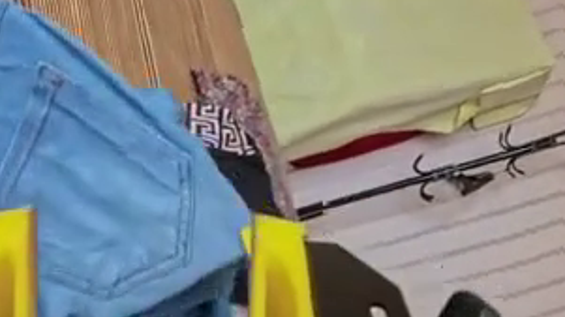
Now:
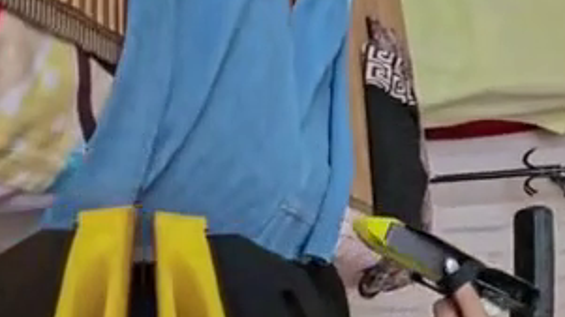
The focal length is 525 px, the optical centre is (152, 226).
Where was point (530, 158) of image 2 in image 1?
[420, 164]
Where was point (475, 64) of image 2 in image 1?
[349, 83]
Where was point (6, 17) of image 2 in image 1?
out of view
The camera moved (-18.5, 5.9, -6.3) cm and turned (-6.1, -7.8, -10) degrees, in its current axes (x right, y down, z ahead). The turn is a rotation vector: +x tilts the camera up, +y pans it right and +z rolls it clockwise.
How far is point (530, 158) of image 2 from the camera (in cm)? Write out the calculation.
In image 1: (420, 164)
Lens distortion: too large to triangulate
Depth ≈ 203.4 cm
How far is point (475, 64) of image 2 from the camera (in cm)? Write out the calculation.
In image 1: (349, 83)
Lens distortion: too large to triangulate
Depth ≈ 183.9 cm
